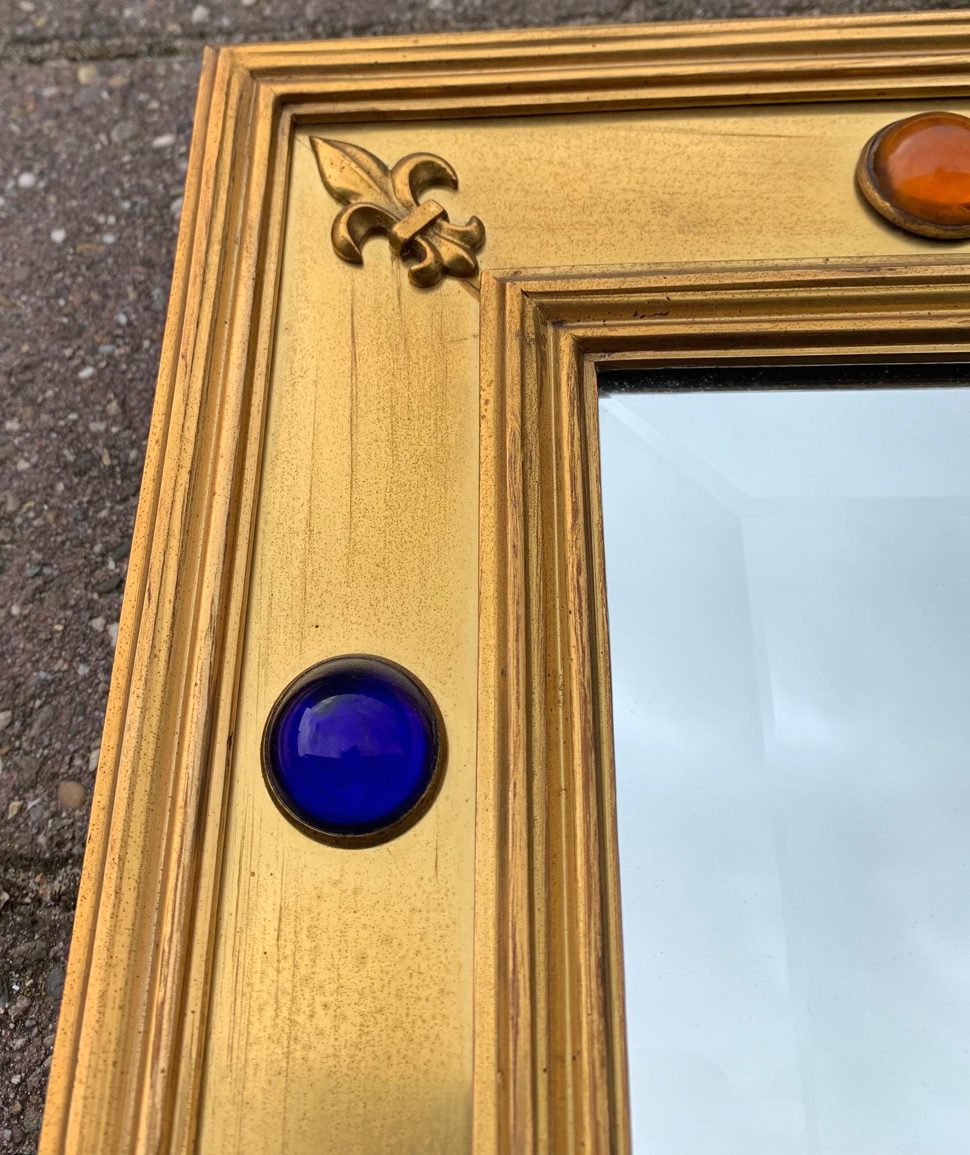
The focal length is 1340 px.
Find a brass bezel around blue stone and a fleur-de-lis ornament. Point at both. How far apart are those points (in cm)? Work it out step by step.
Brass bezel around blue stone: at (353, 751), depth ≈ 27.8 cm
Fleur-de-lis ornament: at (396, 210), depth ≈ 33.0 cm
Difference in the image plane ≈ 12.6 cm
Depth difference = 33.0 - 27.8 = 5.2 cm
Straight-line distance = sqrt(difference in the image plane^2 + depth difference^2) = sqrt(12.6^2 + 5.2^2) = 13.6 cm
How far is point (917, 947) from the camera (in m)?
0.280
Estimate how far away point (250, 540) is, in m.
0.301
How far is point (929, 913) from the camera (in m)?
0.282
